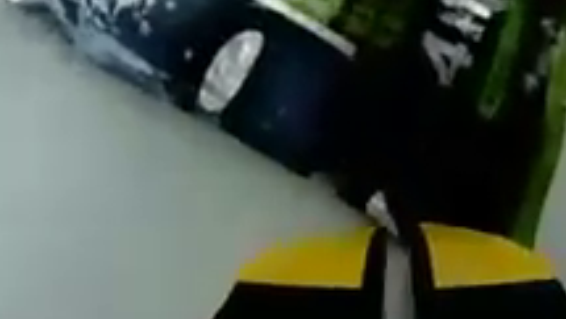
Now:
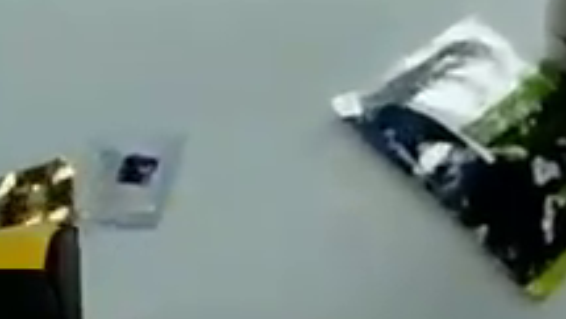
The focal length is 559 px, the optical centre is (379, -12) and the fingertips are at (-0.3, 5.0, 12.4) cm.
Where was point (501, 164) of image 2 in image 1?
[371, 57]
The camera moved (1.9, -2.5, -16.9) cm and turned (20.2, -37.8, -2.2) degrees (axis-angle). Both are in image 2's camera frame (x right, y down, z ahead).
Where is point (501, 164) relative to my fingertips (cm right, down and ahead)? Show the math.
Match in image 1: (371, 57)
Lens distortion: small
Without the rotation = (371, 57) rotated by (-20.2, 37.8, 2.2) degrees = (827, 345)
Shift in x = 827 - 501 = 326 px
Pixels from centre = 827 - 379 = 448 px
Depth = (focal length · move right - pixels from centre · move ahead) / shift = (559 · 1.9 - 448 · (-16.9)) / 326 = (1062.1 - (-7571.2)) / 326 = 8633.3 / 326 = 26.5 cm
Right of the camera ≈ 6.1 cm
Down from the camera ≈ 8.8 cm
From the fingertips = (right, down, depth) - fingertips = (6.1, 8.8, 26.5) - (-0.3, 5.0, 12.4) = (6.4, 3.8, 14.1) cm
Between the fingers? no
